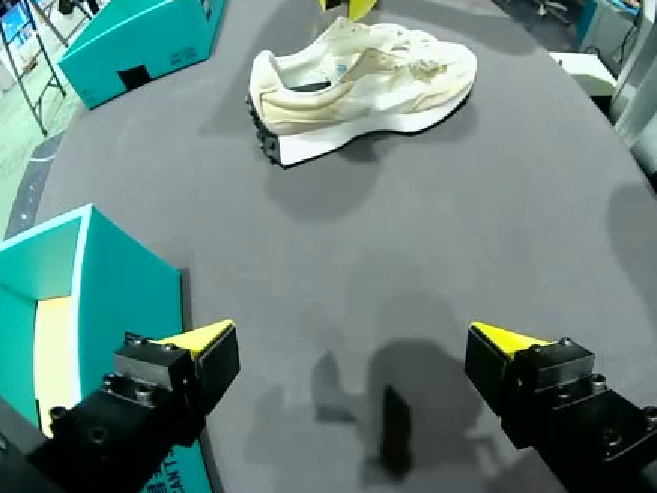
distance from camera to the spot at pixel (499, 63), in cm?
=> 38.4
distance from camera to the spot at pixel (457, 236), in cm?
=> 28.9
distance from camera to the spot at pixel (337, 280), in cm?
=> 29.0
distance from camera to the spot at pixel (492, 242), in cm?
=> 28.1
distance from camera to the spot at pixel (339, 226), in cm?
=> 31.1
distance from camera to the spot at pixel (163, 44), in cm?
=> 41.7
